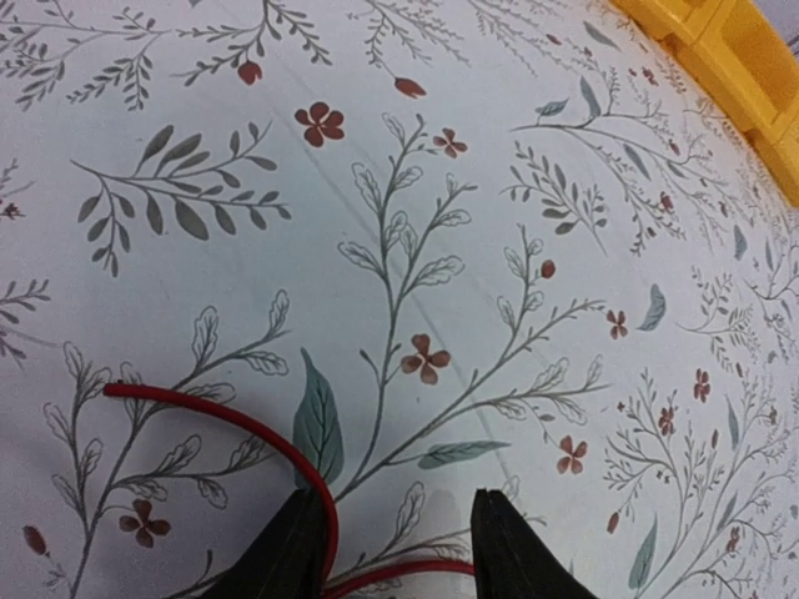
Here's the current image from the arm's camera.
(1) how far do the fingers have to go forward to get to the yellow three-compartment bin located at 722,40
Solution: About 214 millimetres.
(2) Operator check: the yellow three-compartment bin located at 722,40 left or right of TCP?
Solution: For the yellow three-compartment bin located at 722,40, it's right.
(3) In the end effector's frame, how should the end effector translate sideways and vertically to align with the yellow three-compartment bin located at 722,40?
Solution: The sideways and vertical offset from the gripper's axis to the yellow three-compartment bin located at 722,40 is 244 millimetres right and 167 millimetres up.
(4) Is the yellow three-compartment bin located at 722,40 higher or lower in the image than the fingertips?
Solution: In the image, the yellow three-compartment bin located at 722,40 appears higher than the fingertips.
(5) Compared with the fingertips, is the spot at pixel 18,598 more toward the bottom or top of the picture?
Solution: The spot at pixel 18,598 is nearer the bottom of the picture than the fingertips.
